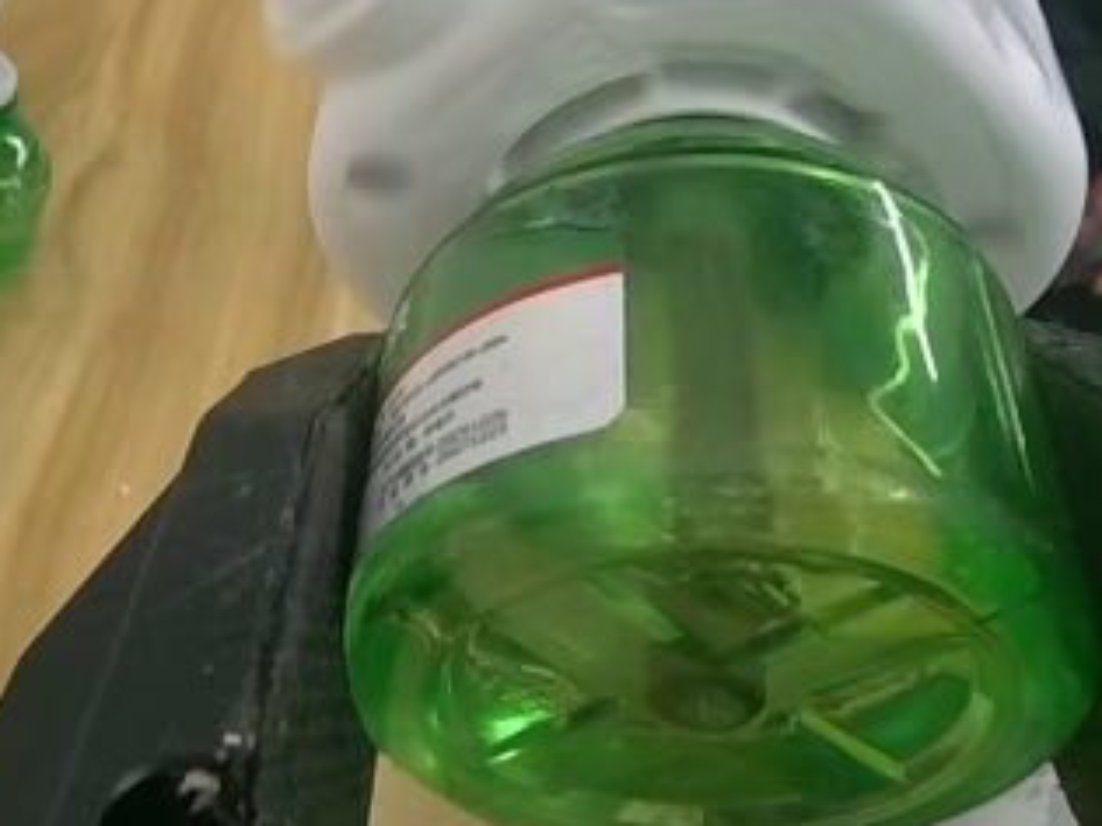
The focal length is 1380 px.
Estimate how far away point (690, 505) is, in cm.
6.4
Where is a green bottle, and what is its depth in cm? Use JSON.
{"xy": [722, 488], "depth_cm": 6.4}
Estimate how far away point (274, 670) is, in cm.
6.2
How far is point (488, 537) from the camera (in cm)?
6.7
